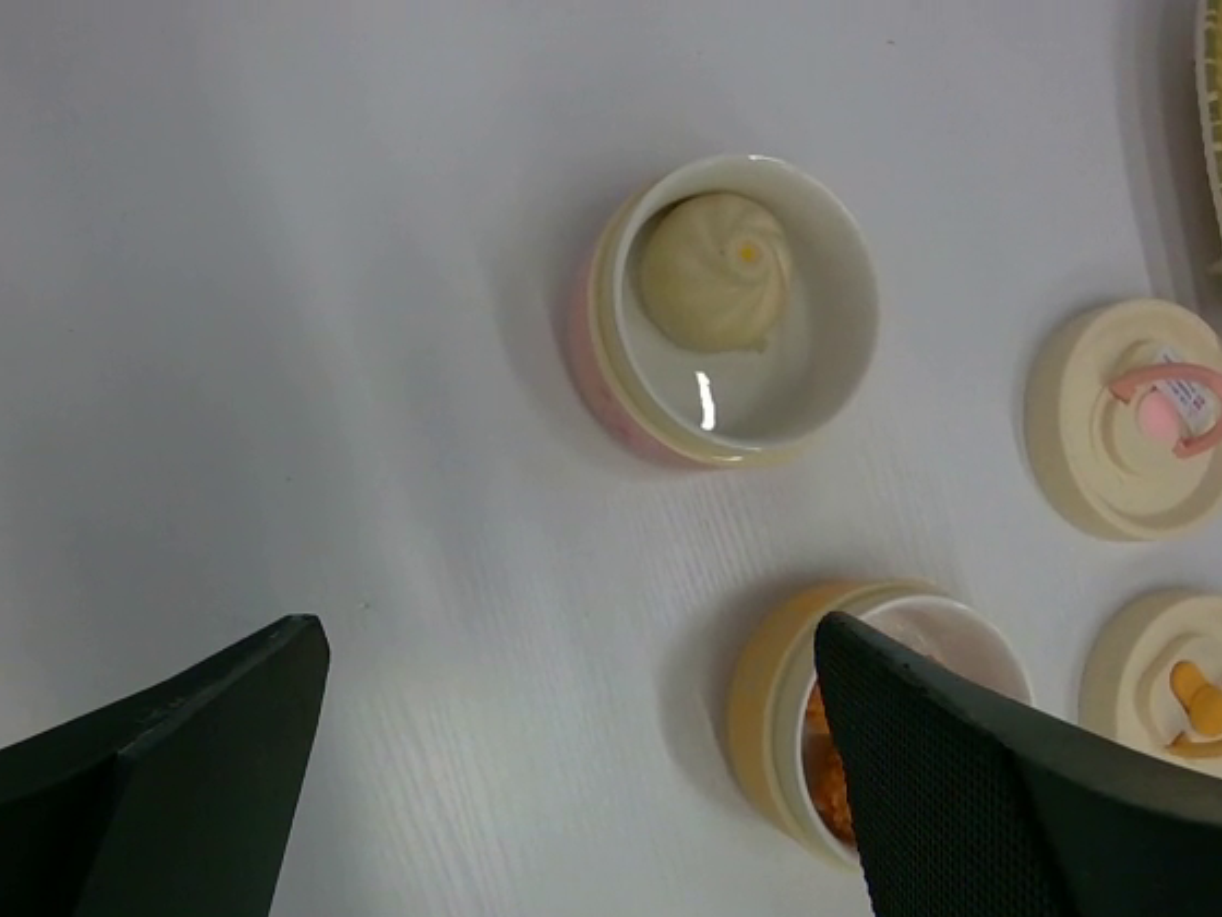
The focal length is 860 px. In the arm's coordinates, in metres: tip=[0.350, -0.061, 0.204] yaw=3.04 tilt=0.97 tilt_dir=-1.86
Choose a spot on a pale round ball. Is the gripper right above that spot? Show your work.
Pale round ball: pixel (710, 267)
Going straight down, the gripper lands at: (445, 612)
Offset right in the picture ≈ 0.089 m
Offset up in the picture ≈ 0.124 m
Picture right, in the arm's axes = (cos(yaw), sin(yaw)) = (cos(3.04), sin(3.04)) = (-0.995, 0.101)
Picture up, in the arm's axes = (-sin(yaw), cos(yaw)) = (-0.101, -0.995)
Move = offset right × picture right + offset up × picture up = 0.089 × (-0.995, 0.101) + 0.124 × (-0.101, -0.995) = (-0.101, -0.114) m
Goal = tip + move = (0.350, -0.061) + (-0.101, -0.114) = (0.249, -0.175) m
Length of the move = √((-0.101)² + (-0.114)²) = 0.152 m
Lined up (within 0.02 m)? 0.152 ≥ 0.02, so no
